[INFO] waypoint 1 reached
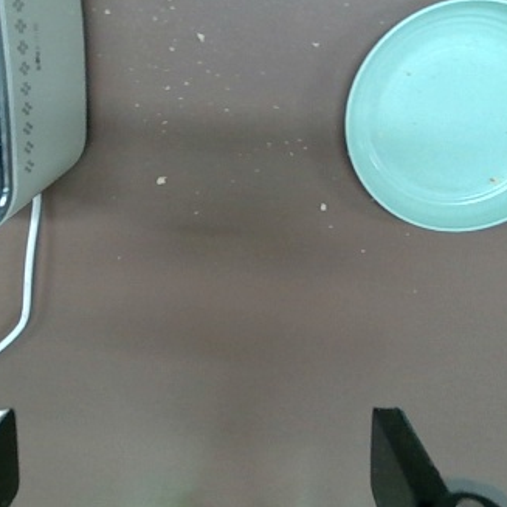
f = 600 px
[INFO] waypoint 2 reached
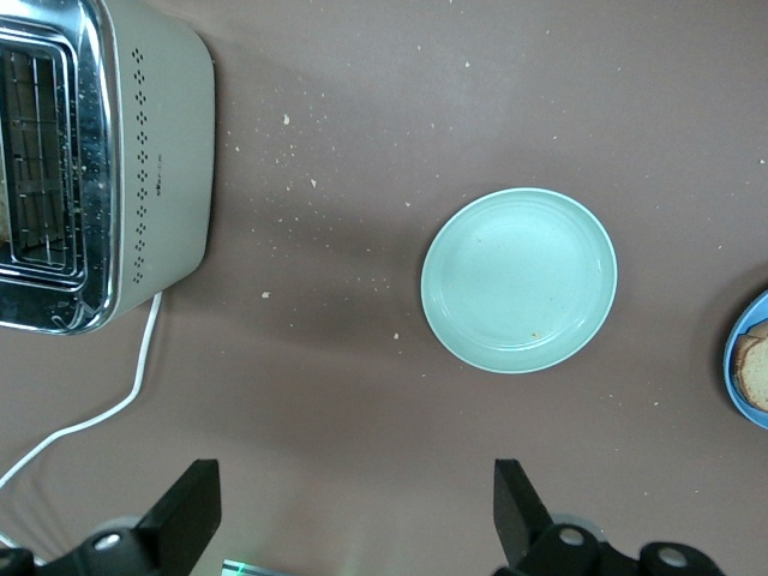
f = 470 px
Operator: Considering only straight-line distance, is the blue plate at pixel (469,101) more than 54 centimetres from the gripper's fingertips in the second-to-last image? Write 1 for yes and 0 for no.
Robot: 0
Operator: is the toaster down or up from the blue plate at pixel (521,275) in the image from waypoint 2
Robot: Up
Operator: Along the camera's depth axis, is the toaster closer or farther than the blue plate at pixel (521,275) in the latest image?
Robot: Closer
